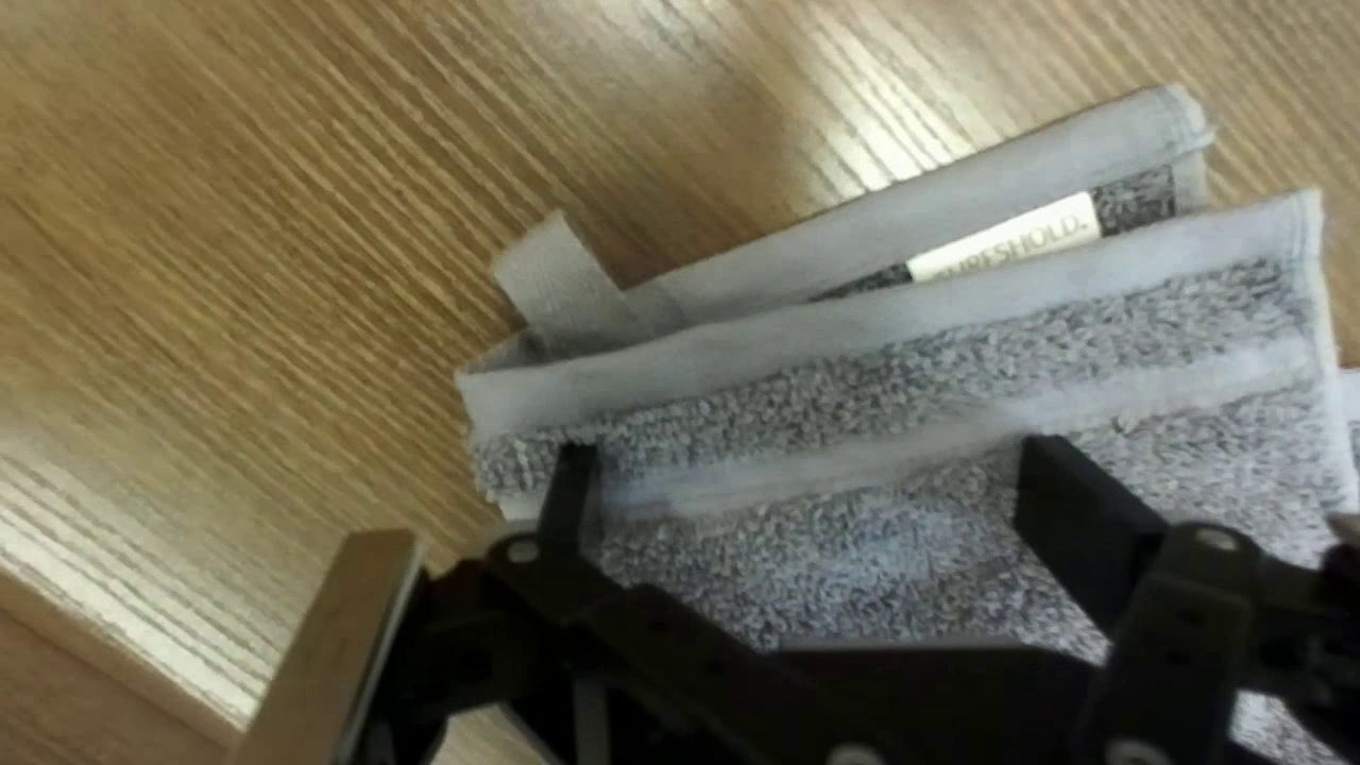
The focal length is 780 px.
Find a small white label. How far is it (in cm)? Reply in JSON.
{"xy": [1055, 226], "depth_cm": 16.5}
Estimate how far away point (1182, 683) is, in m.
0.081
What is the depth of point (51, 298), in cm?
16.3
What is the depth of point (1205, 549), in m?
0.115
